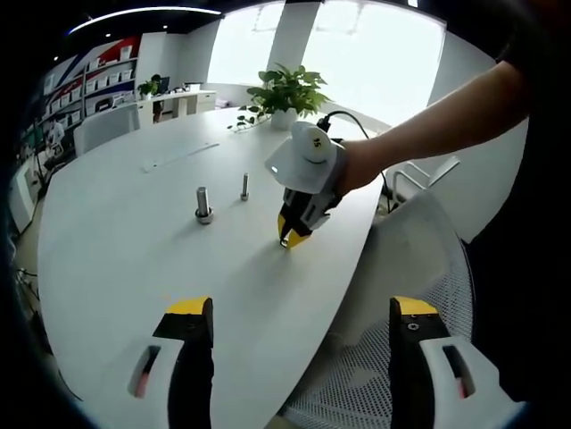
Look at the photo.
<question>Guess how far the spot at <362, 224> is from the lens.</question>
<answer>Depth: 0.420 metres.</answer>
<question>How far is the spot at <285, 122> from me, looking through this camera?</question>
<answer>Its depth is about 0.879 metres.</answer>
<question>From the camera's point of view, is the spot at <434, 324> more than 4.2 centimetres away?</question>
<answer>Yep.</answer>
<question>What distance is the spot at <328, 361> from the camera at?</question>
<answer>Roughly 0.189 metres.</answer>
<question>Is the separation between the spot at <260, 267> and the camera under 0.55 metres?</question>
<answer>Yep.</answer>
